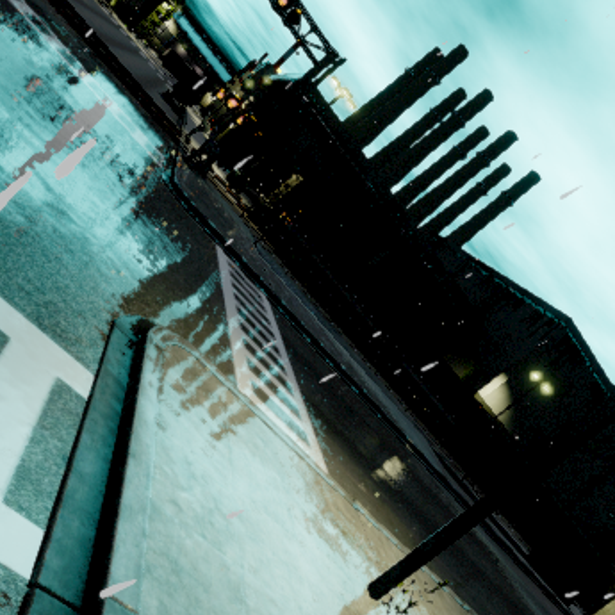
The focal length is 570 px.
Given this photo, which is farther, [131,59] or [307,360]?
[131,59]

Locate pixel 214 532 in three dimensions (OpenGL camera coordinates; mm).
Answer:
(-930, -2244, -5749)

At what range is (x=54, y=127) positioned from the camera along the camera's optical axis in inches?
485

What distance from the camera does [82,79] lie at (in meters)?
19.9

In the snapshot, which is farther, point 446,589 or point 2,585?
point 446,589

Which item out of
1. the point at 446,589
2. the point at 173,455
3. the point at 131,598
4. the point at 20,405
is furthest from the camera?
the point at 446,589

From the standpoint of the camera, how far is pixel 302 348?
19.9 m

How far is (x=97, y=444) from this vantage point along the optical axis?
5.45 m

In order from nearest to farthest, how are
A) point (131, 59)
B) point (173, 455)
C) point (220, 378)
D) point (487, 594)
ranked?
point (173, 455)
point (220, 378)
point (487, 594)
point (131, 59)

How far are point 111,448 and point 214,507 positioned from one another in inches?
50.8

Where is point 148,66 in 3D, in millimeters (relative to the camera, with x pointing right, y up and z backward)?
(-18256, 27663, -65501)

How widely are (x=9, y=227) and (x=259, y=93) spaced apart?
20.9m

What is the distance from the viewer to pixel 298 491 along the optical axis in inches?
341

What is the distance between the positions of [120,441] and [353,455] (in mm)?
10131

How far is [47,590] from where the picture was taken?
12.6 feet

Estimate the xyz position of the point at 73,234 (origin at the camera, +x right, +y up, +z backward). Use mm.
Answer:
(-3641, 1143, -8932)

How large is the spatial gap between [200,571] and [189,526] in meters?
0.47

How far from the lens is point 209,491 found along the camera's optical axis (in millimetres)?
6253

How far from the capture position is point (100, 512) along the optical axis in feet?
15.8

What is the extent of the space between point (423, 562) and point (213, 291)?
8.44 m

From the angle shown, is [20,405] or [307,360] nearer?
[20,405]

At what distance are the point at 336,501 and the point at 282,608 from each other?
4.14 m

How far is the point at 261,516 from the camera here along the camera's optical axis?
22.7 feet
